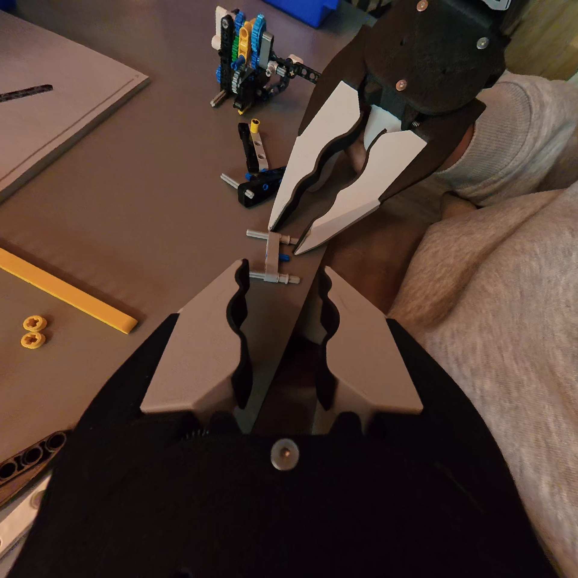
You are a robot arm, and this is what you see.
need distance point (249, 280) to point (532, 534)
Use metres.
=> 0.111 metres
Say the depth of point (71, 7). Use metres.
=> 0.231 metres
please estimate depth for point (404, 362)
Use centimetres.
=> 7.5 centimetres
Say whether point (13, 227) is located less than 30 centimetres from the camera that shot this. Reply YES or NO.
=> YES
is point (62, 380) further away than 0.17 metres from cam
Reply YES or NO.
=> NO
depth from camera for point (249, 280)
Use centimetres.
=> 12.0 centimetres
